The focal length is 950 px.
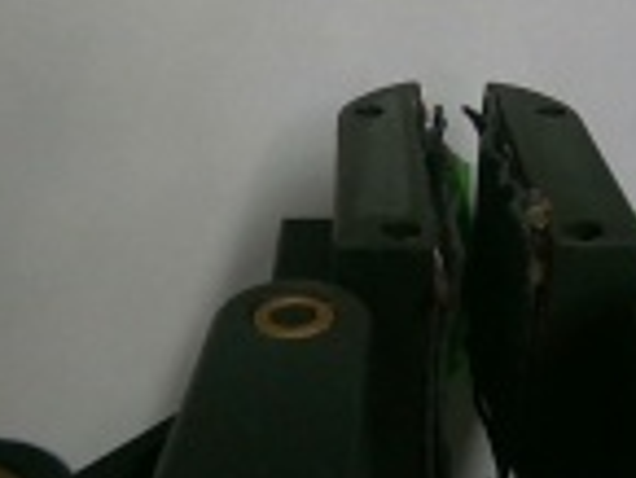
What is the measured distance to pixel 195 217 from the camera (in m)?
0.11

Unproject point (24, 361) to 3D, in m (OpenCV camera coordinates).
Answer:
(-0.030, 0.012, 0.102)

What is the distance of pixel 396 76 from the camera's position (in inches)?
4.62

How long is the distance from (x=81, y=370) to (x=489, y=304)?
0.04 meters

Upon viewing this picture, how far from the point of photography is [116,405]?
0.10 metres

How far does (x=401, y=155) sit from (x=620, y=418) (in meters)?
0.03

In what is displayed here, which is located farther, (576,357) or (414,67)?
(414,67)

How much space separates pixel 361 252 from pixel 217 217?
38mm

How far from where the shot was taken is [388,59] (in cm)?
11.8

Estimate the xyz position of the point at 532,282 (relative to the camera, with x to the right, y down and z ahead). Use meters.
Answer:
(0.017, 0.003, 0.075)

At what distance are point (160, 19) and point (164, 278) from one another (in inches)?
1.33

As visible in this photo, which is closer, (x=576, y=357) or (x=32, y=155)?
(x=576, y=357)

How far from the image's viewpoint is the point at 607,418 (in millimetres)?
78

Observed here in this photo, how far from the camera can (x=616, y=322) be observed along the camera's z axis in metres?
0.07

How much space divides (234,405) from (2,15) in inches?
2.90

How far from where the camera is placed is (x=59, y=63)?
11.4 cm

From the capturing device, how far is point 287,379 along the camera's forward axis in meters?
0.06

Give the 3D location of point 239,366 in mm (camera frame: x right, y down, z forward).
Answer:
(-5, 8, 66)

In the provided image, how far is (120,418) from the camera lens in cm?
10.1

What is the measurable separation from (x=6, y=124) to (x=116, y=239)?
1.9 centimetres
